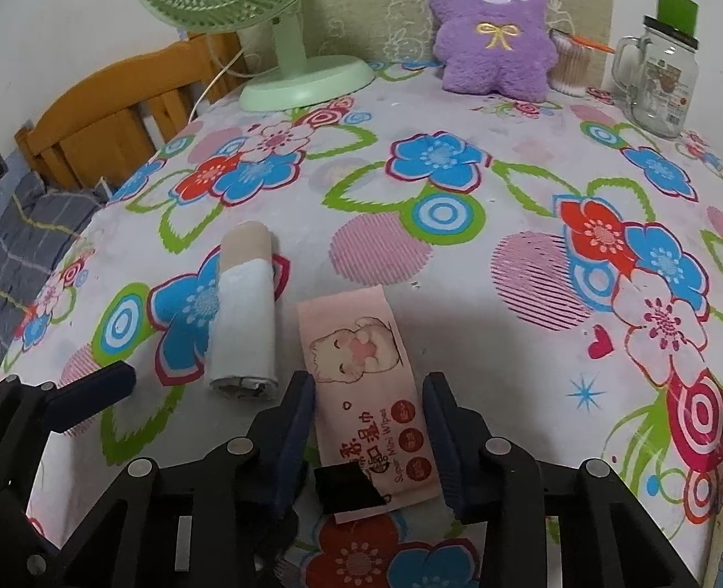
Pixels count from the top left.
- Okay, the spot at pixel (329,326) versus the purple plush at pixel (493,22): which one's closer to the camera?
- the spot at pixel (329,326)
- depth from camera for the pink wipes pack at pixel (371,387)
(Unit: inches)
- approx. 4.7 in
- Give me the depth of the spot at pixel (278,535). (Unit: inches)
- approx. 3.1 in
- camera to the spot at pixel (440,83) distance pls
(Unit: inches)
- approx. 13.1 in
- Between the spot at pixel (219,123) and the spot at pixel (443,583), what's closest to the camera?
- the spot at pixel (443,583)
